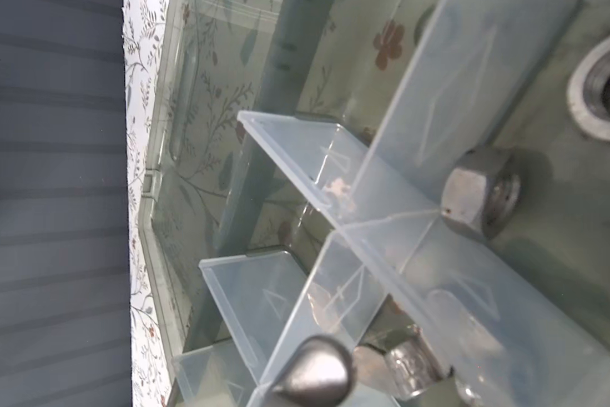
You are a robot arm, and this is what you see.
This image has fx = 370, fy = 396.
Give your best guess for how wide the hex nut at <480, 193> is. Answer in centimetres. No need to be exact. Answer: 2
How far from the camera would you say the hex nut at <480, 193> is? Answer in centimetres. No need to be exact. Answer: 10
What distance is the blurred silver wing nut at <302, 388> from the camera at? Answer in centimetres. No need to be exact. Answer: 9
